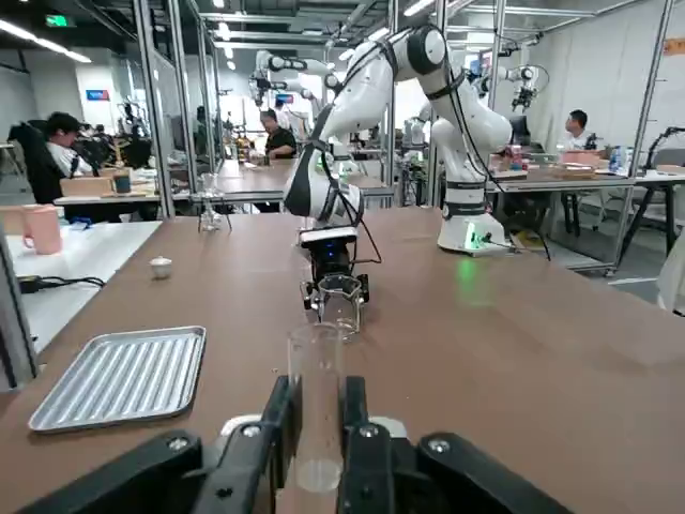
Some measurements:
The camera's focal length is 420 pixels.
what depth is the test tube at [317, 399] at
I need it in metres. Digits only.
0.138
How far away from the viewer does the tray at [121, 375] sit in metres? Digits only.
0.633
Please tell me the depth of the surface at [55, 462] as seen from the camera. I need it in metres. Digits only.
0.474
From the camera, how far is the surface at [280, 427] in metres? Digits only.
0.118
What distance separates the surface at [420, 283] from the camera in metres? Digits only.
1.006
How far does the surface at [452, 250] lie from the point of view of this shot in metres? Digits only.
1.261
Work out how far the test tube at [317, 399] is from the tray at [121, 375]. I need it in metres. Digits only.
0.611
